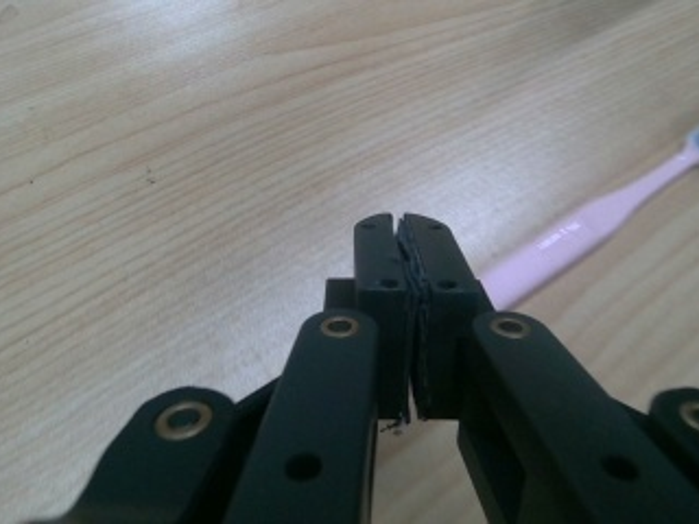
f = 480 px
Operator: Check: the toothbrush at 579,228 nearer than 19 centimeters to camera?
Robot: yes
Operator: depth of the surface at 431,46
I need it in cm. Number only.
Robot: 17.7
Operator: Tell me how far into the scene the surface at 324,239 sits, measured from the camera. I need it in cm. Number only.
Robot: 14.9
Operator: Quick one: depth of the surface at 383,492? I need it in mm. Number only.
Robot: 123
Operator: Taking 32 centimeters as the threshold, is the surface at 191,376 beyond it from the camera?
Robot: no
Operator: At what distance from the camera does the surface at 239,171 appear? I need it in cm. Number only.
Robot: 15.6
